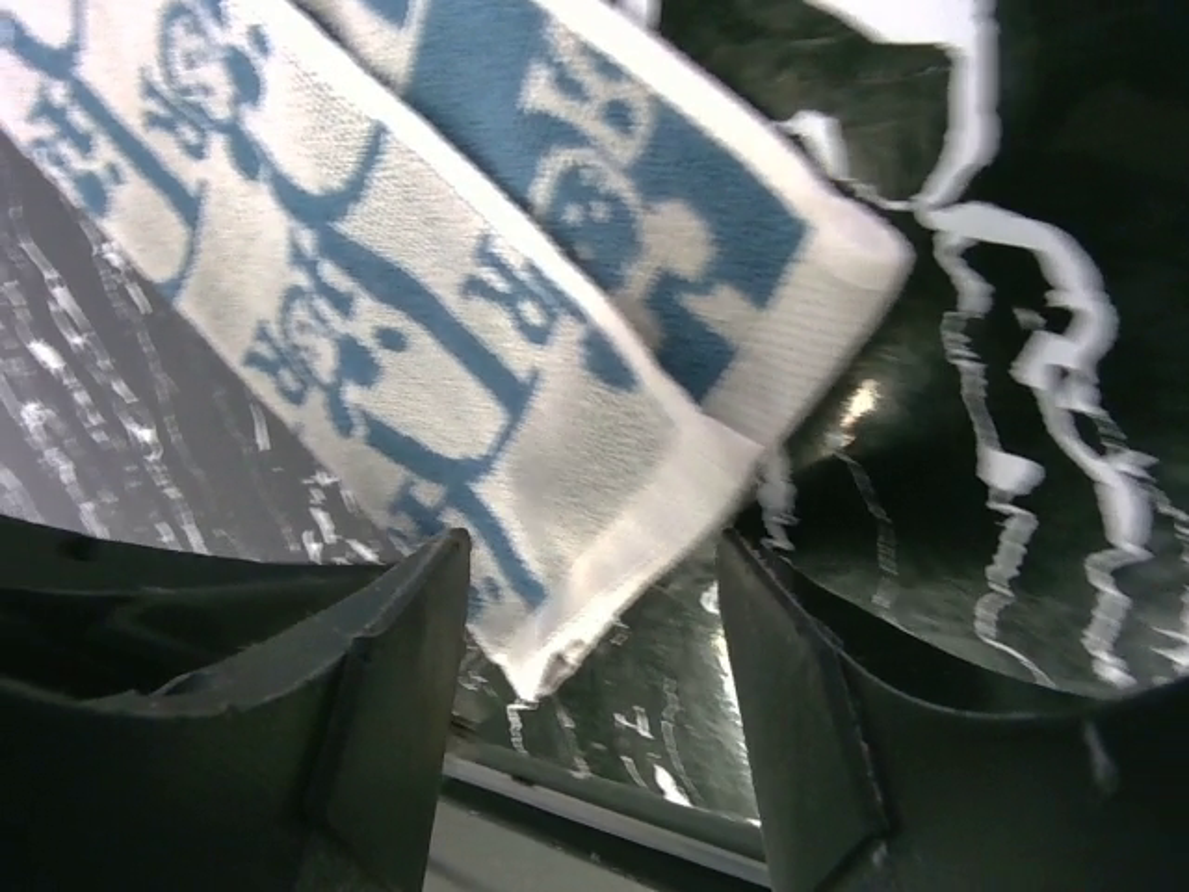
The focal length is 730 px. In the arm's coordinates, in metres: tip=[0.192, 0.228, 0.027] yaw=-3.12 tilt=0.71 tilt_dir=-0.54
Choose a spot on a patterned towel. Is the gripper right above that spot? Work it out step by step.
Patterned towel: at (443, 348)
Where the gripper would land: (610, 534)
Error right in the picture ≈ -0.046 m
Error up in the picture ≈ 0.032 m
Picture right, in the arm's axes = (cos(yaw), sin(yaw)) = (cos(-3.12), sin(-3.12)) = (-1.000, -0.022)
Picture up, in the arm's axes = (-sin(yaw), cos(yaw)) = (0.022, -1.000)
Move = error right × picture right + error up × picture up = -0.046 × (-1.000, -0.022) + 0.032 × (0.022, -1.000) = (0.047, -0.031) m
Target = tip + move = (0.192, 0.228) + (0.047, -0.031) = (0.239, 0.197) m
Distance to move = √(0.047² + (-0.031)²) = 0.056 m
Lined up (within 0.02 m)? 0.056 ≥ 0.02, so no
